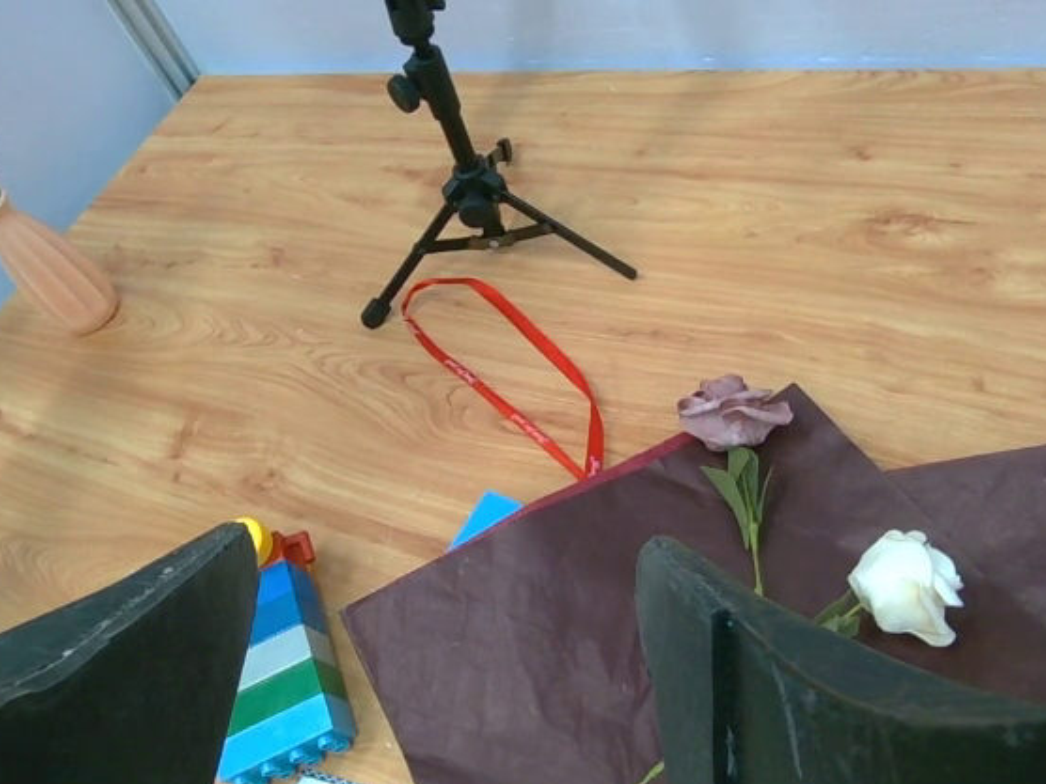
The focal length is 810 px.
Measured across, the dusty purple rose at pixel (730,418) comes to 1.6 in.
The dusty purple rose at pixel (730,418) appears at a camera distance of 16.0 in.
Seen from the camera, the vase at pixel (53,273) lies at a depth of 25.2 in.
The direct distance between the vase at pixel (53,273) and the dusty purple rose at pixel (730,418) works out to 21.1 in.
